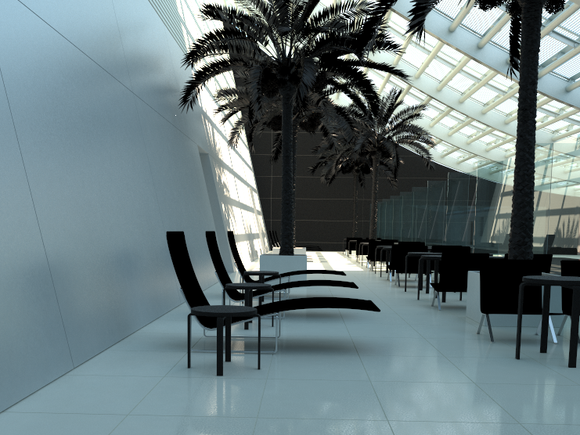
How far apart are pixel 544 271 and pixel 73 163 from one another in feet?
23.0

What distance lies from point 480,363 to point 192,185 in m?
9.48

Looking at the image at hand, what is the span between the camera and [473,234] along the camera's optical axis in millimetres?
16426

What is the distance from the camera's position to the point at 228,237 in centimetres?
1163

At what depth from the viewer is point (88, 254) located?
667 centimetres

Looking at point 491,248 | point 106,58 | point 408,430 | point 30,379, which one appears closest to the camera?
point 408,430

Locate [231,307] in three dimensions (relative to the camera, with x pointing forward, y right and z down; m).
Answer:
(5.78, -0.50, 0.77)

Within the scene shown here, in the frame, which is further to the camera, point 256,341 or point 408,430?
point 256,341

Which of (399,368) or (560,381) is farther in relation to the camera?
(399,368)

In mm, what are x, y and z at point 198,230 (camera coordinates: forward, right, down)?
(14044, -1877, 275)

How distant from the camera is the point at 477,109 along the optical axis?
2686 centimetres

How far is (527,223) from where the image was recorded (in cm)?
905

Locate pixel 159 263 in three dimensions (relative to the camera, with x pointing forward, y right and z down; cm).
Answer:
(971, -186, 66)

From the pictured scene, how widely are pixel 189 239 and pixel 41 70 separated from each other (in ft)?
21.0

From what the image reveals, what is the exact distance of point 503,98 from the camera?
24046mm

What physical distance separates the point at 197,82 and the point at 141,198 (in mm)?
5645

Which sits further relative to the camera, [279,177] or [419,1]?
[279,177]

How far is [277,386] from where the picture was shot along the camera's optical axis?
16.6 ft

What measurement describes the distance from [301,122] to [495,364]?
585 inches

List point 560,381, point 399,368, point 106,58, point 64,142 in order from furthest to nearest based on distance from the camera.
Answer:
point 106,58
point 64,142
point 399,368
point 560,381

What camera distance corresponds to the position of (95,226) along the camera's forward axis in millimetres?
7100

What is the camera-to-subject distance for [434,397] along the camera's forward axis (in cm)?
480

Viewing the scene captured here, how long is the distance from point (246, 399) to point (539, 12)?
690cm
